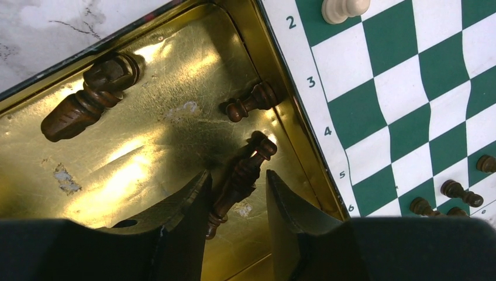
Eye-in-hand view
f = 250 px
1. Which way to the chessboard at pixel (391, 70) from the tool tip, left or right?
Right
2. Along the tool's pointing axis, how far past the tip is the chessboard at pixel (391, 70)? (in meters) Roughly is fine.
0.07 m
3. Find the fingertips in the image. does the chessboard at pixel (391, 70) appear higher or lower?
Higher
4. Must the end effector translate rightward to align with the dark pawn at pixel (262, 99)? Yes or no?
Yes
